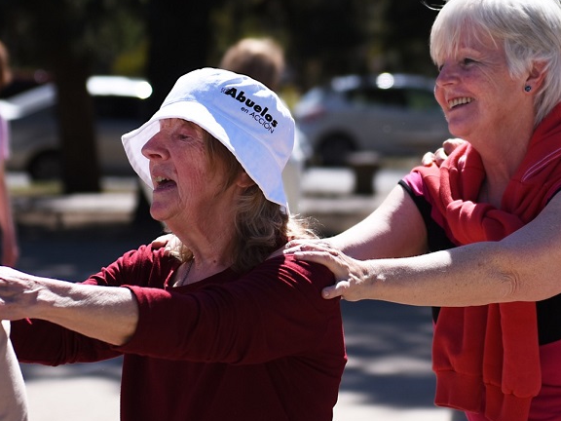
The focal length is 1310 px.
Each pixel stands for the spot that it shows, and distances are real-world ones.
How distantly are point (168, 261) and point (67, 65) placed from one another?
16283mm

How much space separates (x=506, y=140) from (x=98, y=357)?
1.02 m

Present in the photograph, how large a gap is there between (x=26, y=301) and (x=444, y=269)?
2.75ft

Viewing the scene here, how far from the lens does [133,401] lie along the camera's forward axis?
270 cm

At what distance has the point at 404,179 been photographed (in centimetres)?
313

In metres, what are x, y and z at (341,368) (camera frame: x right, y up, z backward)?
(0.13, -0.33, -2.69)

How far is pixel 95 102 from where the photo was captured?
85.4 ft

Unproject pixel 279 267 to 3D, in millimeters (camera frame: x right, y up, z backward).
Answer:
(-3, -108, -2492)

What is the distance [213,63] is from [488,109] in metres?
16.2

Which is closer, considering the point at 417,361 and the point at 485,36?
the point at 485,36

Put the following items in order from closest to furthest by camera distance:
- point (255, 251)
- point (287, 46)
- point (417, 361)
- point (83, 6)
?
point (255, 251)
point (417, 361)
point (83, 6)
point (287, 46)

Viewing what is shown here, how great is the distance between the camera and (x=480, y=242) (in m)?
2.74

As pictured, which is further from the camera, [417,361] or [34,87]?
[34,87]

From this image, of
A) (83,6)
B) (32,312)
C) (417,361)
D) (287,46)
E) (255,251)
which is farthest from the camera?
(287,46)

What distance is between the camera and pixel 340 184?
82.4ft

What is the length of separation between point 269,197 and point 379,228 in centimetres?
50

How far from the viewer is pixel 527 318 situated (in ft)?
9.04

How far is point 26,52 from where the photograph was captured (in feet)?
67.5

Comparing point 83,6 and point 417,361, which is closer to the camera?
point 417,361

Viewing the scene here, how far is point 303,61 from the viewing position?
62.6 feet

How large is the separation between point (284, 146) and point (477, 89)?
48 centimetres

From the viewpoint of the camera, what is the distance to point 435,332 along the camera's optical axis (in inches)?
121

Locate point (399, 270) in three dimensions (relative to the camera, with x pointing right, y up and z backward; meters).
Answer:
(0.23, -0.12, -2.57)
